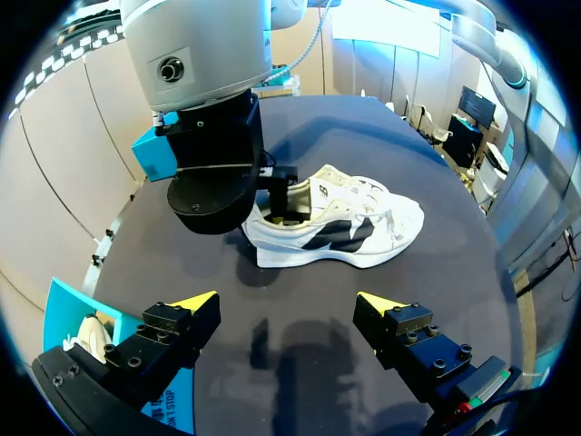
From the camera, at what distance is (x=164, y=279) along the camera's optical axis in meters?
0.281

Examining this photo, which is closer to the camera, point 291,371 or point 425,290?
point 291,371

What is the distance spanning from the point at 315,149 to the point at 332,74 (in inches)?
79.45

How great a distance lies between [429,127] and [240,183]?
218.0 centimetres

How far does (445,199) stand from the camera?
0.341 metres

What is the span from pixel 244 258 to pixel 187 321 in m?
0.238

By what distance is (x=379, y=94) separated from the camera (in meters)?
1.638

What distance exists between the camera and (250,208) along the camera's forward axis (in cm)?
14.1

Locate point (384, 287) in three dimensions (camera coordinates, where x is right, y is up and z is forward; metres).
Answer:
(0.141, -0.096, 0.247)

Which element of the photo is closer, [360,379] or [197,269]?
[360,379]

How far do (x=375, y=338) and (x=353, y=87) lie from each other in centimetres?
231.4

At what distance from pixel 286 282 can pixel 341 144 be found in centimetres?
41.0

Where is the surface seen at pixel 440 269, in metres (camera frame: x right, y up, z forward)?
(0.260, -0.080, 0.246)

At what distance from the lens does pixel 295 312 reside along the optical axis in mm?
240

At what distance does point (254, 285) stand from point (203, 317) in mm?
197

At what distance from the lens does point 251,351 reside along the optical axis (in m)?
0.208

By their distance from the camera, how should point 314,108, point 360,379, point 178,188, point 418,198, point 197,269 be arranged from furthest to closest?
point 314,108
point 418,198
point 197,269
point 360,379
point 178,188

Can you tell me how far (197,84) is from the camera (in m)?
0.074

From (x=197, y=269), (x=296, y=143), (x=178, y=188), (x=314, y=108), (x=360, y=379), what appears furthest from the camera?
(x=314, y=108)

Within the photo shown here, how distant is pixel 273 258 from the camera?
0.276 m

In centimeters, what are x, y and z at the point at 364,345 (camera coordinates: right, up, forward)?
(9.9, -16.0, 19.9)

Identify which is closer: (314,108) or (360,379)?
(360,379)

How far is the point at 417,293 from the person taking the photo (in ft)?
0.756
